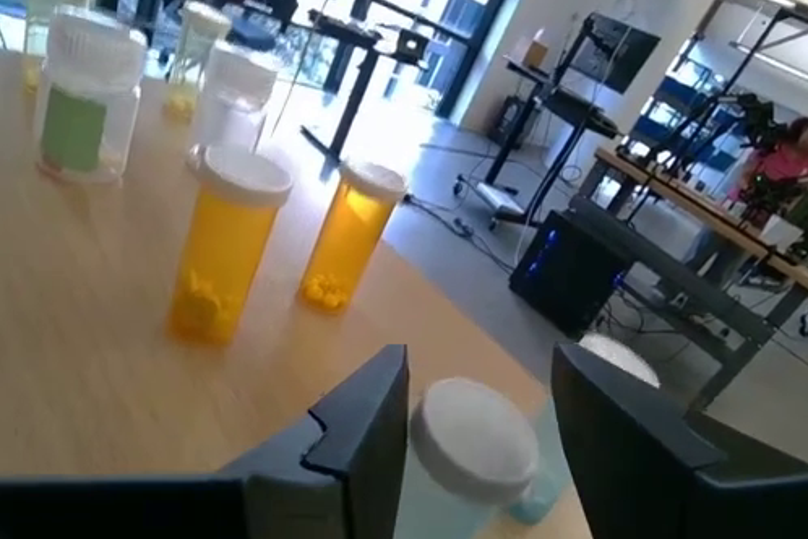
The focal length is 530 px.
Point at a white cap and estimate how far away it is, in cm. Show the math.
Position in the image: (242, 174)
Opposite edges: (204, 161), (287, 193)
Span in pixels = sqrt((287 - 204)^2 + (193 - 161)^2) = 89 px
Physical span ≈ 2.3 cm
Distance from the camera = focal length * physical span / span in pixels = 530 * 2.3 / 89 = 13.7 cm
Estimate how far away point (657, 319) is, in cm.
300.7
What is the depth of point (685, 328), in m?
2.749
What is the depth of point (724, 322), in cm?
256.2
